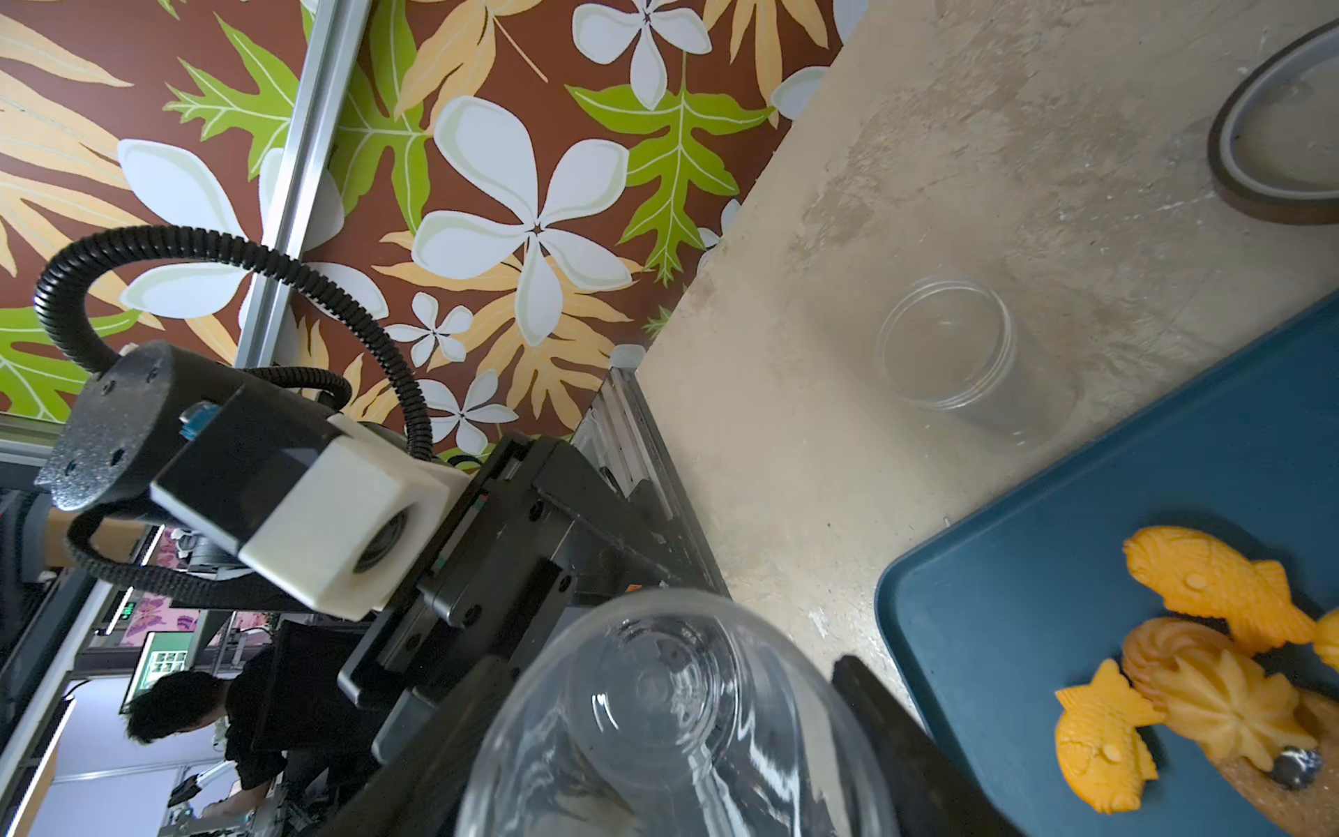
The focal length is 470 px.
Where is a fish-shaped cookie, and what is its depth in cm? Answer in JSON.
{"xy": [1104, 757], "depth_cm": 22.3}
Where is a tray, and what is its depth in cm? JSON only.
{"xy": [1011, 602], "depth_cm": 27.5}
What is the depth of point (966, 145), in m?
0.366
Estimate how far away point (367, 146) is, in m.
0.454
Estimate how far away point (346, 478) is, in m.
0.105
